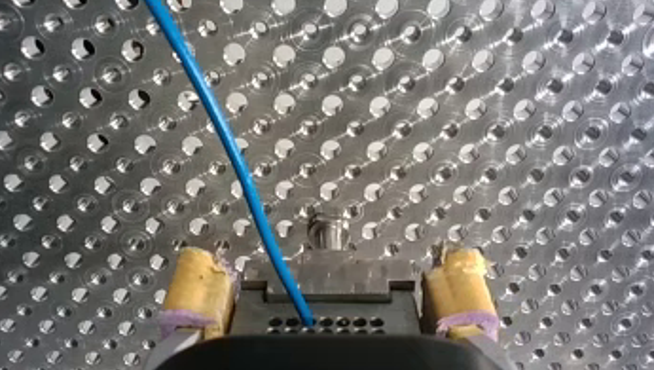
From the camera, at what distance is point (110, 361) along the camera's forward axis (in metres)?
0.296

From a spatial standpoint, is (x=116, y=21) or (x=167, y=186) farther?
(x=167, y=186)

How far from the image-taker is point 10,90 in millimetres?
234

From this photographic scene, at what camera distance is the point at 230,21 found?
0.223 m

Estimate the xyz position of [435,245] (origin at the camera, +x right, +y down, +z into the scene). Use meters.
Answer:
(0.051, 0.028, 0.268)

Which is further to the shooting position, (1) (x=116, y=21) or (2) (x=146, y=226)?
(2) (x=146, y=226)

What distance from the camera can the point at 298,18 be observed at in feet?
0.729

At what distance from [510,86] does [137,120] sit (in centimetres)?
15.6

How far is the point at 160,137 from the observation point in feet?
0.798

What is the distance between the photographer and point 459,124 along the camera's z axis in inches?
9.51

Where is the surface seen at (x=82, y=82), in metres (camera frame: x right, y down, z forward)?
(-0.100, -0.042, 0.233)

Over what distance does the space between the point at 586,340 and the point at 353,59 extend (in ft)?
0.618

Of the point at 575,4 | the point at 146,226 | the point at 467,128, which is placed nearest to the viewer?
the point at 575,4

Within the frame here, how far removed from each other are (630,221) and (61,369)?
0.954ft

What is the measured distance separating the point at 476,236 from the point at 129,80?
0.547 ft

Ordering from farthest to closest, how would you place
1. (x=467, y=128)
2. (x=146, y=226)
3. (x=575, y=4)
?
(x=146, y=226) > (x=467, y=128) > (x=575, y=4)

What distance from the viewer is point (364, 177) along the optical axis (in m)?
0.252

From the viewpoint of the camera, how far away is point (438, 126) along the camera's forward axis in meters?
0.242

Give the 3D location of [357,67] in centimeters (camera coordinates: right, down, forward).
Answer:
(1.2, -4.7, 23.1)

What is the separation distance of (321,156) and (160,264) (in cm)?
9.6

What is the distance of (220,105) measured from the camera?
0.779ft

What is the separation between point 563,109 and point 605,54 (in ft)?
0.085

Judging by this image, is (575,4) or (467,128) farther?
(467,128)
